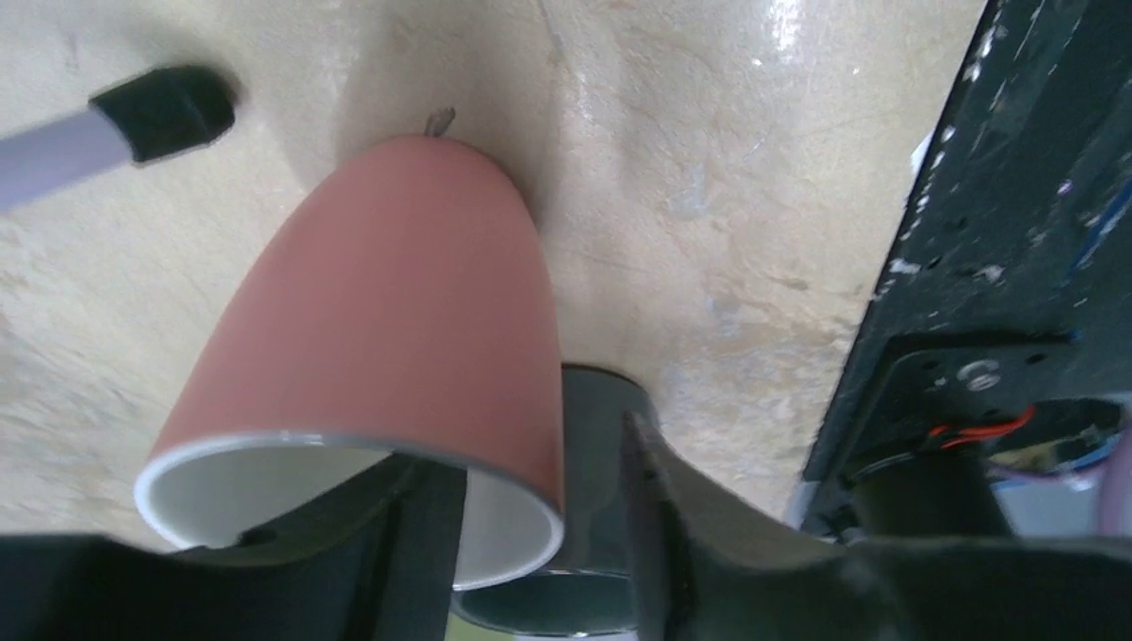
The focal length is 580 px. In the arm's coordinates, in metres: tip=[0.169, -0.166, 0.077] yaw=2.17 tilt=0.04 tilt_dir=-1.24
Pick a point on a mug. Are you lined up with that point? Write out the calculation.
Mug: at (379, 353)
Going straight down, the gripper lands at: (544, 419)
Error right in the image ≈ -0.025 m
Error up in the image ≈ 0.051 m
Image right, in the arm's axes = (cos(yaw), sin(yaw)) = (cos(2.17), sin(2.17)) = (-0.564, 0.826)
Image up, in the arm's axes = (-sin(yaw), cos(yaw)) = (-0.826, -0.564)
Move = error right × image right + error up × image up = -0.025 × (-0.564, 0.826) + 0.051 × (-0.826, -0.564) = (-0.028, -0.049) m
New position = tip + move = (0.169, -0.166) + (-0.028, -0.049) = (0.141, -0.215) m
Length of the move = √((-0.028)² + (-0.049)²) = 0.056 m
Lined up (within 0.02 m)? 0.056 ≥ 0.02, so no
